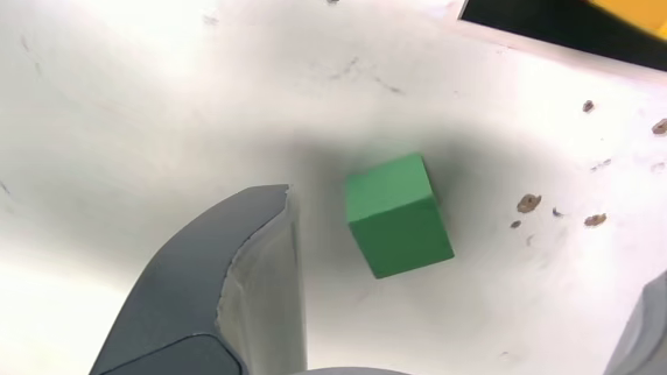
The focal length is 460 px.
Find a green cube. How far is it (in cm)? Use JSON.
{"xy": [395, 225], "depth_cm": 20.5}
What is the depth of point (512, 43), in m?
0.191
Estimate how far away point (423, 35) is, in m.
0.191
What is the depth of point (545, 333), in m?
0.303
